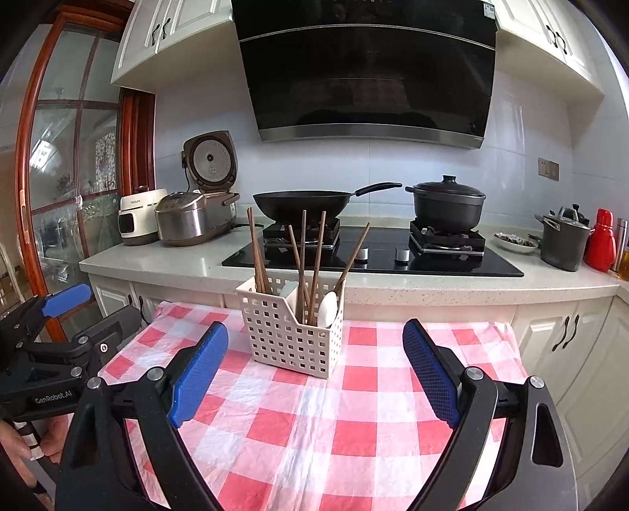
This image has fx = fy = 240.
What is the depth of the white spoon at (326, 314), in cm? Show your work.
True span ≈ 5.1 cm
Edges: (324, 328), (331, 291)
Span in pixels = sqrt((331 - 324)^2 + (328 - 291)^2) = 38 px
Depth = focal length * true span / span in pixels = 240 * 5.1 / 38 = 32.2 cm
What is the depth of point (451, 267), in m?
0.536
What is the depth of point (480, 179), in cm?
86.1
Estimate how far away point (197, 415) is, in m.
0.273
